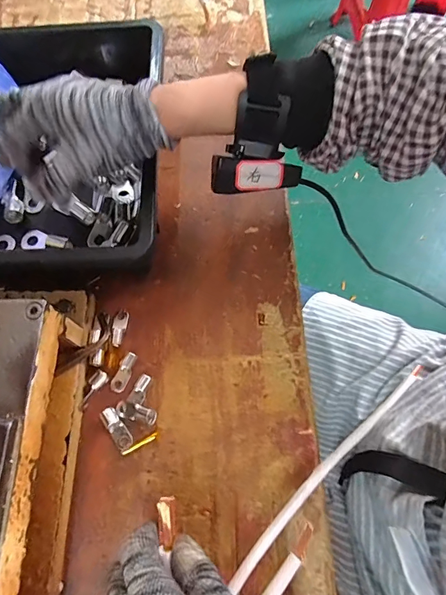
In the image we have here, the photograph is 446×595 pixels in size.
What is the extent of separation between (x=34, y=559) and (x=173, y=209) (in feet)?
0.945

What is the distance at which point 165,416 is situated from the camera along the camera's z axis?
31.3cm

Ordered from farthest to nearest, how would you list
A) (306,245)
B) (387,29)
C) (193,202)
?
1. (306,245)
2. (193,202)
3. (387,29)

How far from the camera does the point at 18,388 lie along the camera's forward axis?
0.242m

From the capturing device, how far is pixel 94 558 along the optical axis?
11.15 inches

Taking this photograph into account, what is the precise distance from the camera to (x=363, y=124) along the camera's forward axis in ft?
0.927

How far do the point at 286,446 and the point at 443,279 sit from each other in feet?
3.150

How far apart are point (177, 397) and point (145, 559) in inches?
4.90

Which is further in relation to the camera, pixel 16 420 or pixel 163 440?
pixel 163 440

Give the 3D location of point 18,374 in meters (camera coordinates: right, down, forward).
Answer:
(-0.123, 0.046, 0.245)

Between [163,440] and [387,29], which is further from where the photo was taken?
[163,440]

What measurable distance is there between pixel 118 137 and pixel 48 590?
300 mm

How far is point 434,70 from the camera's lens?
25.3 cm

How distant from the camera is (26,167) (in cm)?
30.1

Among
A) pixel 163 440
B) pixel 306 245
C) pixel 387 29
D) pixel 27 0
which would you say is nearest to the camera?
pixel 387 29

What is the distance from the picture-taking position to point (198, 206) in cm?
37.9

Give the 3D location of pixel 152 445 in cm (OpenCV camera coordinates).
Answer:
(-5.3, 11.1, 30.6)

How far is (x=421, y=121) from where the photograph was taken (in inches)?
10.17

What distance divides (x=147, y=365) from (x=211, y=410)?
6.2cm

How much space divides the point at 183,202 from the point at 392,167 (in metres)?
0.182

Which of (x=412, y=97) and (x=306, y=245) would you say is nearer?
(x=412, y=97)

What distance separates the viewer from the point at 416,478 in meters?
0.347

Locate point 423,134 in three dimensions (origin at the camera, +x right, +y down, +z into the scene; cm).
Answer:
(12.8, -10.4, 25.9)
